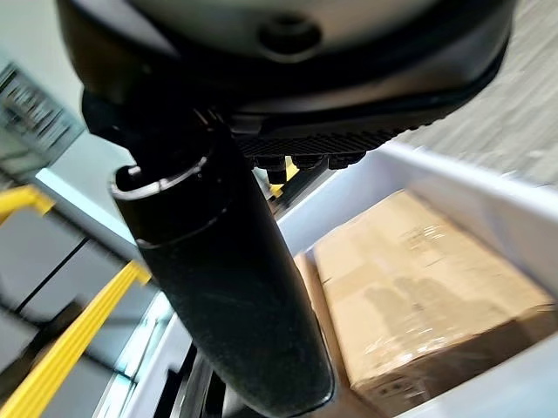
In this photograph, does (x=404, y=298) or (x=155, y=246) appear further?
(x=404, y=298)

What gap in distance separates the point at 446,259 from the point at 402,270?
0.051 m

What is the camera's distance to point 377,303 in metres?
0.320

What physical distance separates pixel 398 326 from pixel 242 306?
0.870 feet

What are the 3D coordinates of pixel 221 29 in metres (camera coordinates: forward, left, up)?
(0.045, 0.010, 0.033)

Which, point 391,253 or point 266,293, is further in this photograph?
point 391,253

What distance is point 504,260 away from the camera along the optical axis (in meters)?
0.267

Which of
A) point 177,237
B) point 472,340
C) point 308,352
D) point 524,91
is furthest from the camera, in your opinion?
point 524,91

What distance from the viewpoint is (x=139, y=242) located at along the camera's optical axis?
6.5 cm

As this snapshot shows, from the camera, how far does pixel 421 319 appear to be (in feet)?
0.890

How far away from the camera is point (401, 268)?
1.113 ft

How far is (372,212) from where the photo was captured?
468 mm

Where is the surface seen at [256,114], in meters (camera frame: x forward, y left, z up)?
(0.058, 0.005, 0.023)

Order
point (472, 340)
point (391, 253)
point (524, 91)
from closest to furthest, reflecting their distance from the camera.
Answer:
point (472, 340) < point (391, 253) < point (524, 91)

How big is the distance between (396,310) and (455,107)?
28.8 centimetres

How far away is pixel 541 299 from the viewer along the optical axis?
0.223 m

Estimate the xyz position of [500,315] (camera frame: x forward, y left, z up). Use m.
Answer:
(0.230, -0.196, -0.084)

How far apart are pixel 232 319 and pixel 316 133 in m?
0.056

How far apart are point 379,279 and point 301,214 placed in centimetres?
21.3

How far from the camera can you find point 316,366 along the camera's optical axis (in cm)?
9.2

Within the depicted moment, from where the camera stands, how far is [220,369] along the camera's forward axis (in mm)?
83

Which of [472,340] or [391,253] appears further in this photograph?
[391,253]

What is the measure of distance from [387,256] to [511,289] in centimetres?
14.3
